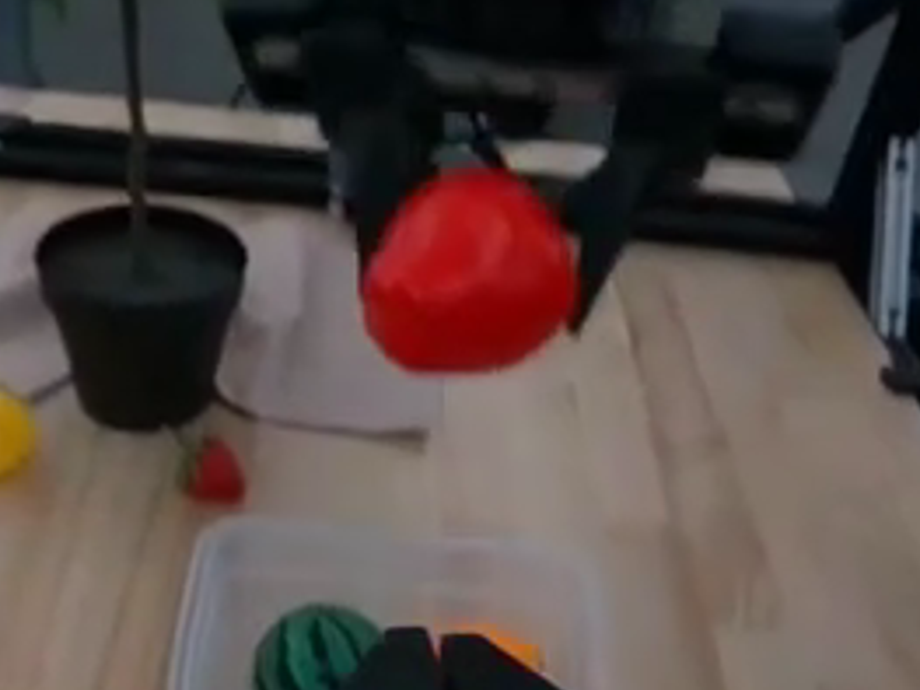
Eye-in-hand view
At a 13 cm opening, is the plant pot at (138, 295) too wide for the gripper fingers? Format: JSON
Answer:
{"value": false}
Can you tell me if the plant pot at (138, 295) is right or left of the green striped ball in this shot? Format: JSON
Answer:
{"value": "left"}
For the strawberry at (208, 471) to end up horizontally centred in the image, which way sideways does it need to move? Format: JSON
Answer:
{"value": "right"}
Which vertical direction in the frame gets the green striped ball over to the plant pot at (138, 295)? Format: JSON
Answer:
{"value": "up"}
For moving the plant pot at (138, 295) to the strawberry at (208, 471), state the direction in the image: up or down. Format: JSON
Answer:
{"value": "down"}
